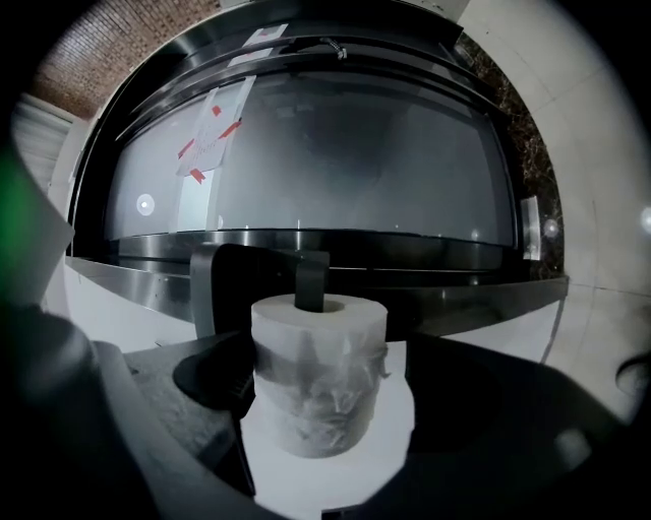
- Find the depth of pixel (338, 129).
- Close to 40.2 cm.
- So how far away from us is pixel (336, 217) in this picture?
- About 41.1 cm.
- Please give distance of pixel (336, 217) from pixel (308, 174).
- About 15.5 cm.
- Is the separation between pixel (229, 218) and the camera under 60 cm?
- yep
